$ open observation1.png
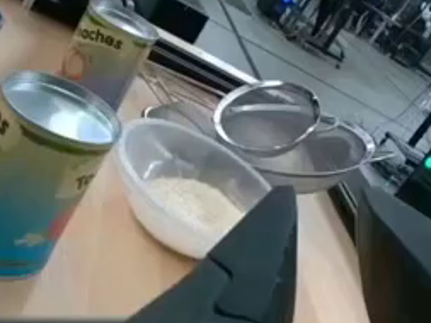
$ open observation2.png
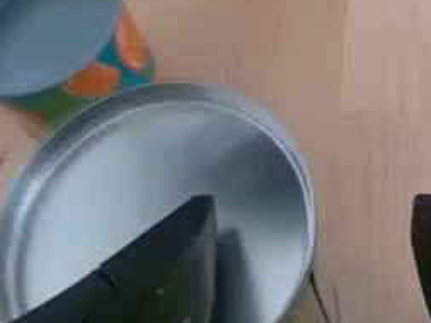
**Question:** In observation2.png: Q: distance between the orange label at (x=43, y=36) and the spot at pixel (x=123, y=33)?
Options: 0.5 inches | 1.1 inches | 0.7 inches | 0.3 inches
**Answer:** 1.1 inches

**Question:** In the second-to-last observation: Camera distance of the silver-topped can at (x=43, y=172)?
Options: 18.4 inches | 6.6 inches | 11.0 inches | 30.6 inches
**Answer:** 11.0 inches

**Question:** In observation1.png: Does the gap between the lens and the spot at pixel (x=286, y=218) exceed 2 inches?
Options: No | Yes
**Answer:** Yes

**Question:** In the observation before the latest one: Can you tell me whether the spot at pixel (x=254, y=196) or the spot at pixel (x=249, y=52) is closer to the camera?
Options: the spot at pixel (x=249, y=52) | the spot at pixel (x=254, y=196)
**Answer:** the spot at pixel (x=254, y=196)

